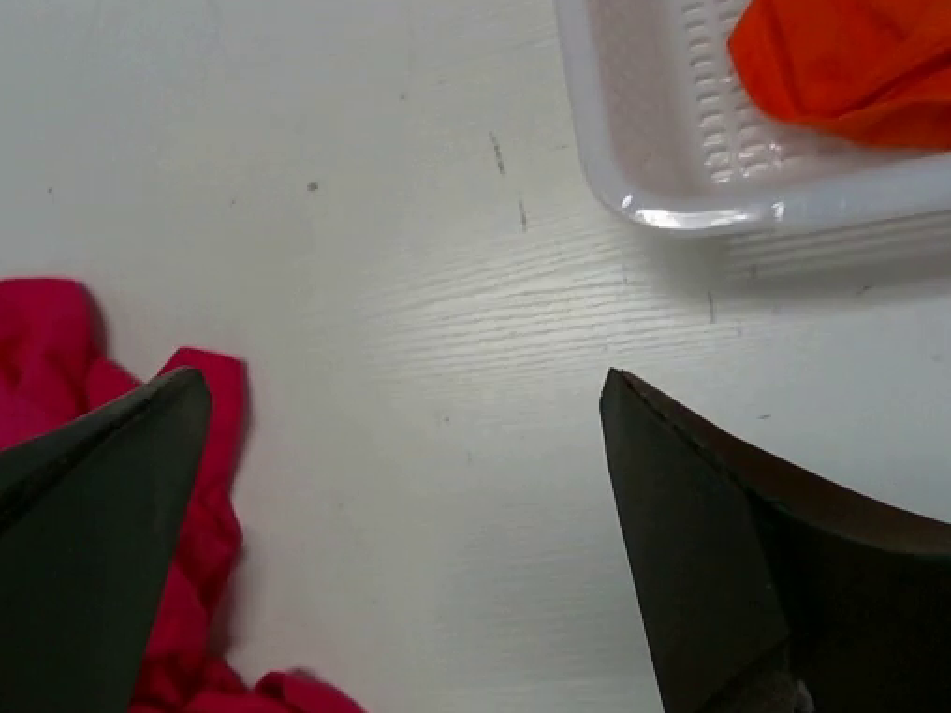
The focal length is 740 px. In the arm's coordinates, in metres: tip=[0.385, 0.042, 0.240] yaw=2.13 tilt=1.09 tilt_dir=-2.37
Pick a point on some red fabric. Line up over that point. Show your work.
Red fabric: pixel (42, 369)
Spot straight below the gripper: (594, 411)
Gap right in the image ≈ -0.323 m
Gap up in the image ≈ 0.023 m
Image right, in the arm's axes = (cos(yaw), sin(yaw)) = (cos(2.13), sin(2.13)) = (-0.531, 0.848)
Image up, in the arm's axes = (-sin(yaw), cos(yaw)) = (-0.848, -0.531)
Move = gap right · image right + gap up · image up = -0.323 · (-0.531, 0.848) + 0.023 · (-0.848, -0.531) = (0.152, -0.286) m
Goal = tip + move = (0.385, 0.042) + (0.152, -0.286) = (0.537, -0.244) m
Length of the move = √(0.152² + (-0.286)²) = 0.324 m
Lined up already (within 0.02 m)? 0.324 ≥ 0.02, so no
